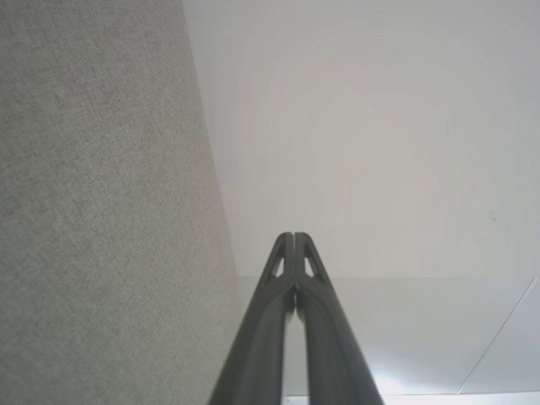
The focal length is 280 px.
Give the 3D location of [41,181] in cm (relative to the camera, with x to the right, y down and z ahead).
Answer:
(-11.3, -1.1, 14.5)

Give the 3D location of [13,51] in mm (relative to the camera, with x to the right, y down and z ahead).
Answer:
(-118, -69, 129)

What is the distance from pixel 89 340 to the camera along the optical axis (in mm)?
175

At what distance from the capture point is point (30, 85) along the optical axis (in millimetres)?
137

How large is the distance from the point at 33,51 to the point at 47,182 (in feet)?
0.21

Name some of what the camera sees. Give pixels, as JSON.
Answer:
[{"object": "pale wall", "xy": [417, 140]}]

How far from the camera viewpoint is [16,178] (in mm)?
133

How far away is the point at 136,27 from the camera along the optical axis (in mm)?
212

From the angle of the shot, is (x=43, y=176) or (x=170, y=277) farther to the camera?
(x=170, y=277)

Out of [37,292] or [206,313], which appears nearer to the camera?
[37,292]

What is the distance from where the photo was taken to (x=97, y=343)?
0.18m

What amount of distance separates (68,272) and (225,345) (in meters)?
0.31

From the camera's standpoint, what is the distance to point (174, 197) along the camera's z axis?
267 millimetres

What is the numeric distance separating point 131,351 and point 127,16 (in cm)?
24.5

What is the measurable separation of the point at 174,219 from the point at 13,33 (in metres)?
0.17

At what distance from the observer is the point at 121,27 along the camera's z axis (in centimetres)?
19.7

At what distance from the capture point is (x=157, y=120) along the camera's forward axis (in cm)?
24.1

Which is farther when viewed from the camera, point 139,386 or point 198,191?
point 198,191
